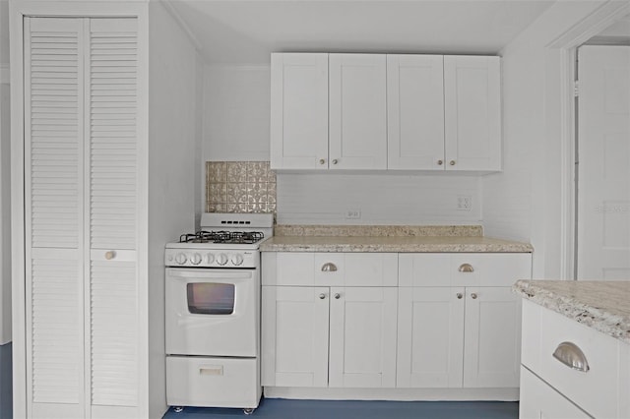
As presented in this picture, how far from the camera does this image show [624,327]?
2.39 feet

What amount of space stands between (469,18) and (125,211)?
231cm

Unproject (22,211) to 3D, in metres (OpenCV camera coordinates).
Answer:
(-1.58, 0.01, 2.19)

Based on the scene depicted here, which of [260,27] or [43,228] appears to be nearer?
[43,228]

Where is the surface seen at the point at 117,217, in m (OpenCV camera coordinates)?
(-1.06, 0.05, 2.18)

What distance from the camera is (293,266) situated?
249cm

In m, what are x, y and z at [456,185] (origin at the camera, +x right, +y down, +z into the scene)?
(1.14, -0.19, 3.26)

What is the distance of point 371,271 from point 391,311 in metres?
0.27

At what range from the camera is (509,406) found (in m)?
2.51

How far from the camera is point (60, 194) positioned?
2184 mm

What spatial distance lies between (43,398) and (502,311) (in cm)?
269

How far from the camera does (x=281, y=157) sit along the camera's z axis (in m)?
2.86

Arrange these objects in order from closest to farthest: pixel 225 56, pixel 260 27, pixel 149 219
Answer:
pixel 149 219 → pixel 260 27 → pixel 225 56

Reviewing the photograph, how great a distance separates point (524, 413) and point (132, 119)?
2154 millimetres

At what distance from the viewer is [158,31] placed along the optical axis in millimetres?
2281

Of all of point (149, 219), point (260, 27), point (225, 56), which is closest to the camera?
point (149, 219)

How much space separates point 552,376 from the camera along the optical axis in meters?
0.97

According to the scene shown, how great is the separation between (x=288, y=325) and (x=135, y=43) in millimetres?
1819

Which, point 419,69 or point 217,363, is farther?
point 419,69

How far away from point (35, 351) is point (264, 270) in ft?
4.31

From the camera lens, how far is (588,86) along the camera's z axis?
7.63 ft

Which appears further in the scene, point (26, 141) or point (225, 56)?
point (225, 56)

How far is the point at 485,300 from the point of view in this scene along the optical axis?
2.49m
